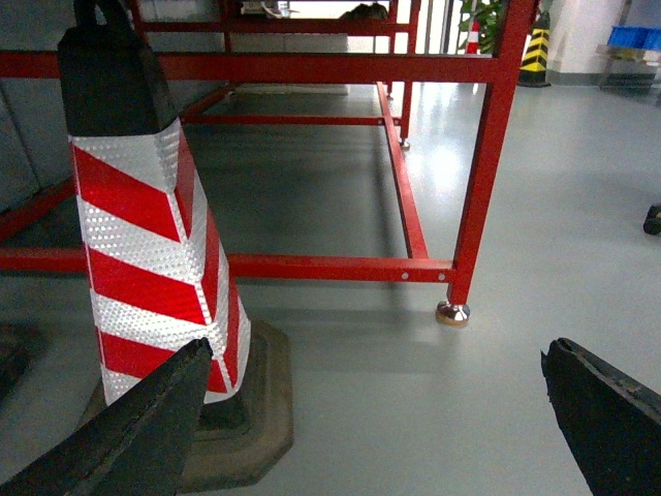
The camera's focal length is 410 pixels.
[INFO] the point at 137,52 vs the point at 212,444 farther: point at 212,444
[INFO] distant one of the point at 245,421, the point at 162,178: point at 245,421
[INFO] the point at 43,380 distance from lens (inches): 32.4
